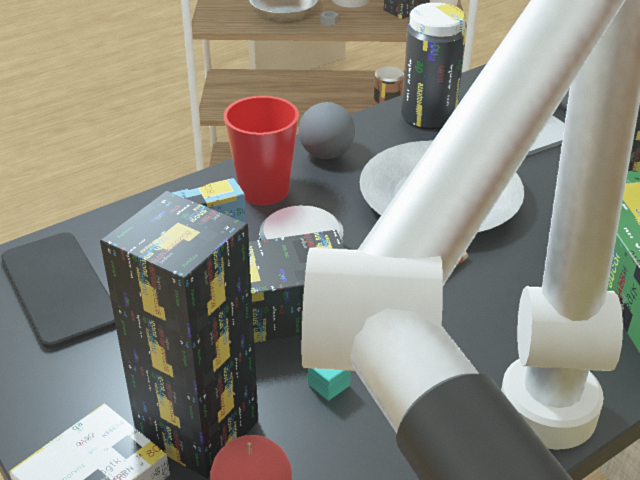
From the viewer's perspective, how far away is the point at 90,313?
849 millimetres

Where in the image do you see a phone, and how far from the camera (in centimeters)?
(59, 289), 87.5 centimeters

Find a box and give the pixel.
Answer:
(185, 326)

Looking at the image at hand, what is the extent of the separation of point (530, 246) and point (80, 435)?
49.6cm

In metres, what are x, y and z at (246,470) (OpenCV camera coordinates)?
(-0.053, 0.167, 0.653)

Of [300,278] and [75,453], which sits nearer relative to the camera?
[75,453]

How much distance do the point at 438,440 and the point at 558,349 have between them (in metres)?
0.320

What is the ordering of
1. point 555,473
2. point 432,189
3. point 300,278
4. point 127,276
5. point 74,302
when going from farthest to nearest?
point 74,302 → point 300,278 → point 127,276 → point 432,189 → point 555,473

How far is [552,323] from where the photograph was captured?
2.216ft

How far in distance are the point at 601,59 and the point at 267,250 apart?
36.1cm

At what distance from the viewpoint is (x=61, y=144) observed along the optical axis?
2.656 m

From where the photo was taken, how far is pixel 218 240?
2.010ft

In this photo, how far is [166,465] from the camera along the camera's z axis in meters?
0.705

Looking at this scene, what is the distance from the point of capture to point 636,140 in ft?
3.027

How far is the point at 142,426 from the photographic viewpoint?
72.5cm

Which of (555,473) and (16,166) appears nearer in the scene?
(555,473)

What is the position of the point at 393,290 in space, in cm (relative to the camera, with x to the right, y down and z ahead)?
(3.6, 2.5, 43.8)

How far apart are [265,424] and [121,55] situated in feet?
8.390

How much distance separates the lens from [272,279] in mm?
807
